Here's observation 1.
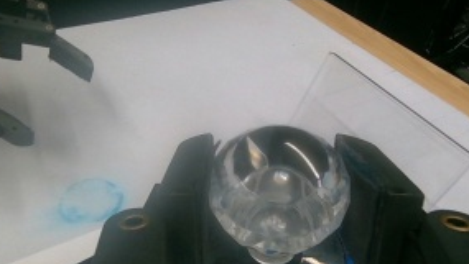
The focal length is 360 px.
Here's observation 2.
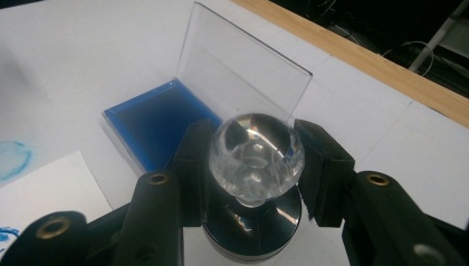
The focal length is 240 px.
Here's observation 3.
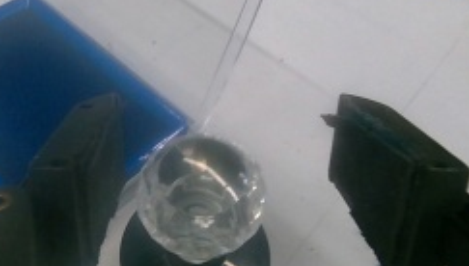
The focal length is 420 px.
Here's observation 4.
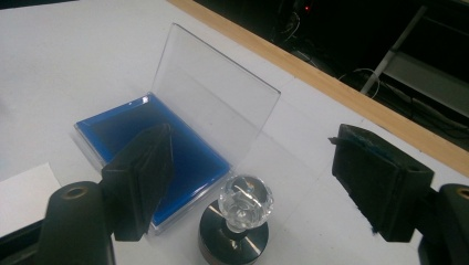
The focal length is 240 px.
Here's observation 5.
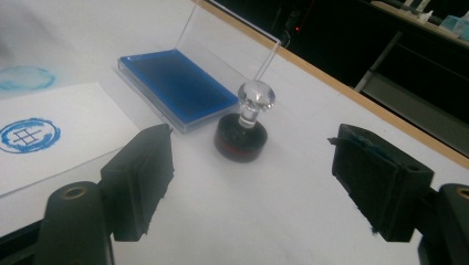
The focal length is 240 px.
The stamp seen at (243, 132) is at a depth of 23.7 cm.
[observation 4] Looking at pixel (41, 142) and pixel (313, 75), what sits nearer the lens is pixel (41, 142).
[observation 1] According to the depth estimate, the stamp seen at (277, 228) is 7.4 cm from the camera.
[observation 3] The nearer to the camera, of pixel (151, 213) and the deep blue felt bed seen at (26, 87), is pixel (151, 213).
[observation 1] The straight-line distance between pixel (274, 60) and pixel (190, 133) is 17.3 cm.
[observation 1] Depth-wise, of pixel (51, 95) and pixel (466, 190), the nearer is pixel (466, 190).
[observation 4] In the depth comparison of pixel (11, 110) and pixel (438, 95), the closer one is pixel (11, 110).
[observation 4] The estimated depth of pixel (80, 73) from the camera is 30.4 cm.
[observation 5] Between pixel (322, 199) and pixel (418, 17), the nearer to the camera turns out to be pixel (322, 199).
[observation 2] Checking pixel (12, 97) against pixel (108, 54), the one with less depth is pixel (12, 97).
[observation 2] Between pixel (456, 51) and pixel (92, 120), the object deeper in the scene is pixel (456, 51).
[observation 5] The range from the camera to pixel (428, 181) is 6.5 cm.
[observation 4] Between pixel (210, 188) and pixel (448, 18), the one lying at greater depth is pixel (448, 18).
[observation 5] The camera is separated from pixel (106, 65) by 30.0 cm.
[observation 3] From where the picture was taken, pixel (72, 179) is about 7.0 cm away.
